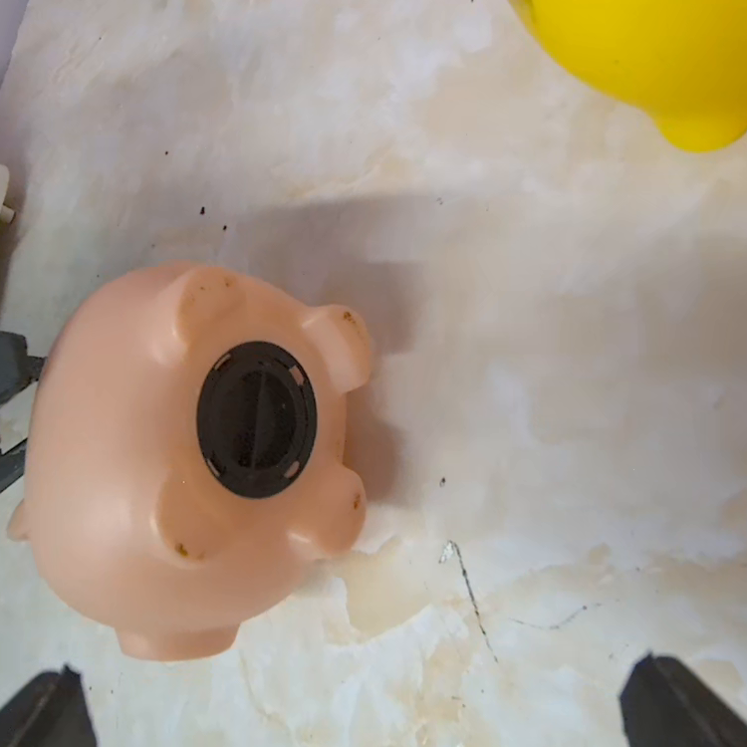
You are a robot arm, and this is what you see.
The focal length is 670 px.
Query: Tell me the width of the piggy bank near <192, 489> in the real world. Report lengths in centimeters. No need to be exact. Write numbers in words.
Result: Ten centimetres
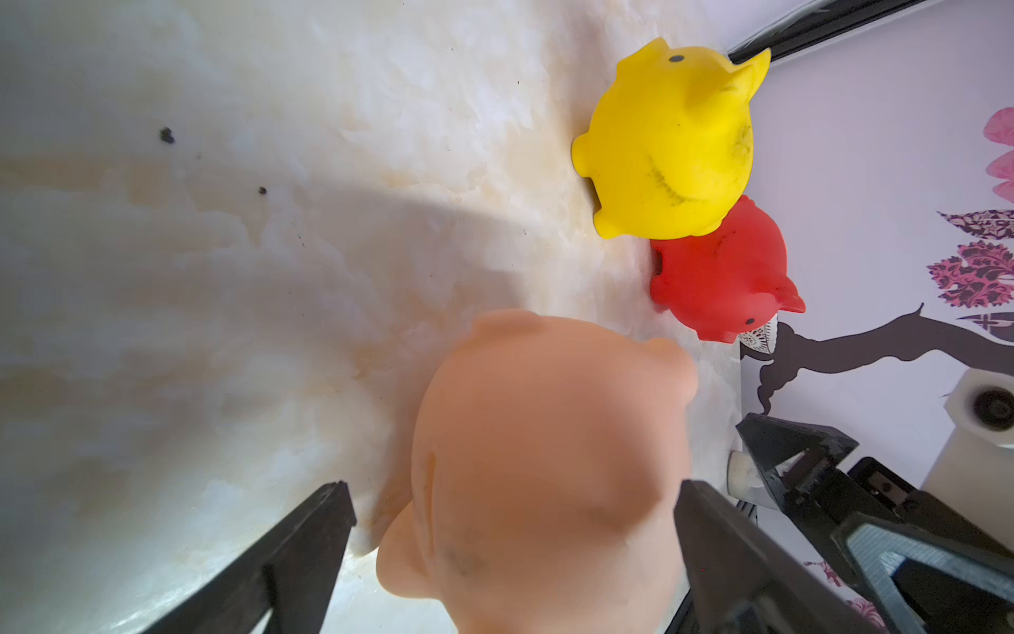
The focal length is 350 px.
Query: Tell me the width of the yellow piggy bank near <663, 152> in the real world. Report lengths in centimeters. No need to be exact. Write numbers in words.
Result: Ten centimetres
